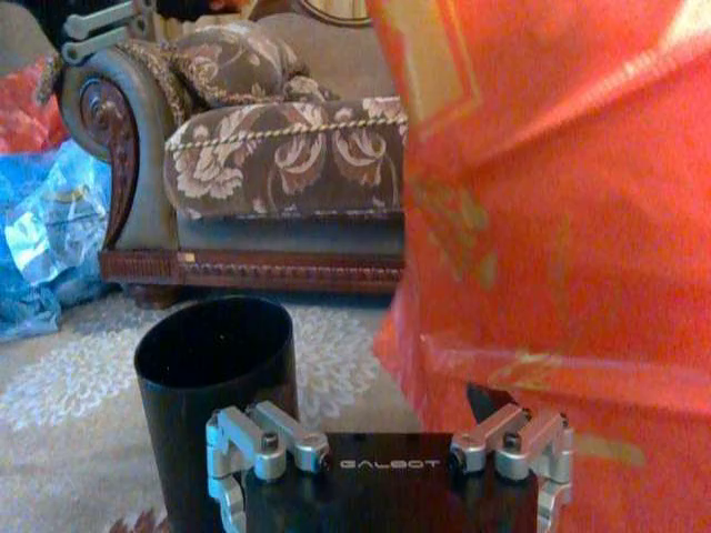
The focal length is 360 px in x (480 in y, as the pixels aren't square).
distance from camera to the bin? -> 25.3 in
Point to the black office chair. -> I don't see a black office chair.
